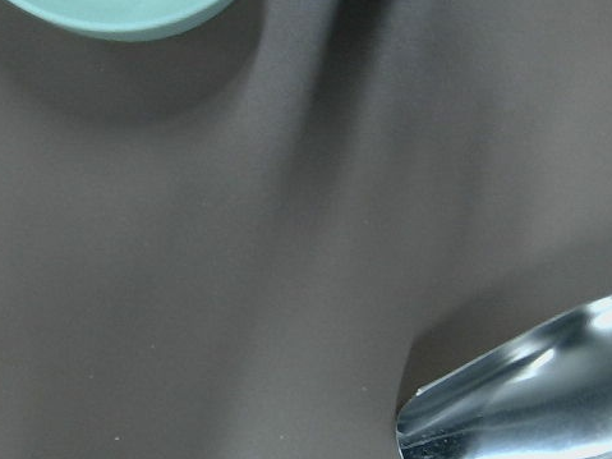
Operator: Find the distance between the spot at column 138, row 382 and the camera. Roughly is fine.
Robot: 10in
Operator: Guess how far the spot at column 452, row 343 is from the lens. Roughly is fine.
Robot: 11in
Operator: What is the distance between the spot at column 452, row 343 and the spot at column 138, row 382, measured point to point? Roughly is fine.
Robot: 6in
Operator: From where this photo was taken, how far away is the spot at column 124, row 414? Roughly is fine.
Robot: 10in
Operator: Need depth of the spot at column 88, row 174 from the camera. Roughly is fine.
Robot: 11in
